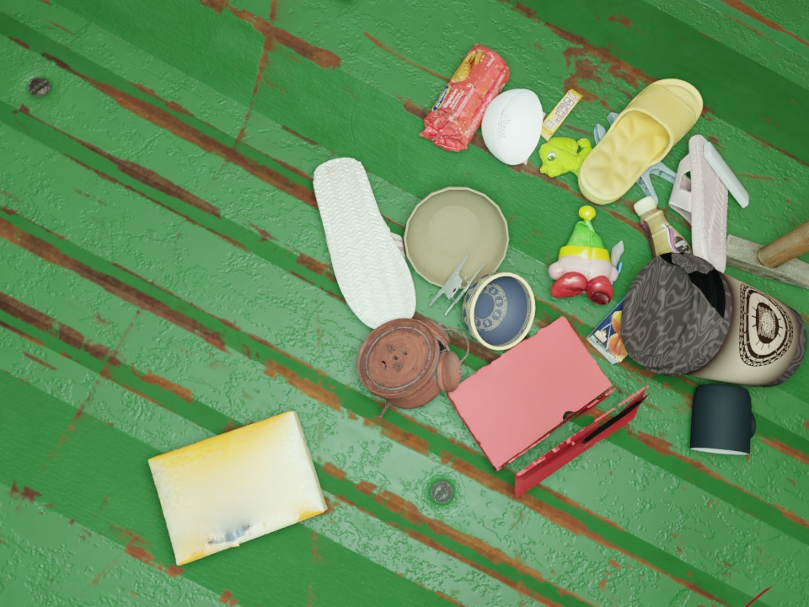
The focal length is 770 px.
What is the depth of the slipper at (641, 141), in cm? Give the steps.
Opposite edges: (690, 83), (585, 197)
Actual size across the line of sight: about 23.9 cm
Apparent size = sqrt((690 - 585)^2 + (197 - 83)^2) = 155 px
Distance = focal length * actual size / apparent size = 770 * 23.9 / 155 = 118.7 cm
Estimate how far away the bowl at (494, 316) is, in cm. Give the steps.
Opposite edges: (500, 272), (500, 351)
Actual size across the line of sight: about 11.6 cm
Apparent size = 351 - 272 = 79 px
Distance = focal length * actual size / apparent size = 770 * 11.6 / 79 = 113.1 cm
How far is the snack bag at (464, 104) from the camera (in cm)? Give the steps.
Opposite edges: (494, 51), (437, 146)
Actual size across the line of sight: about 17.0 cm
Apparent size = sqrt((494 - 437)^2 + (146 - 51)^2) = 111 px
Distance = focal length * actual size / apparent size = 770 * 17.0 / 111 = 117.9 cm
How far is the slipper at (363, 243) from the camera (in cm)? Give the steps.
Opposite edges: (334, 158), (388, 321)
Actual size across the line of sight: about 25.1 cm
Apparent size = sqrt((388 - 334)^2 + (321 - 158)^2) = 172 px
Distance = focal length * actual size / apparent size = 770 * 25.1 / 172 = 112.4 cm
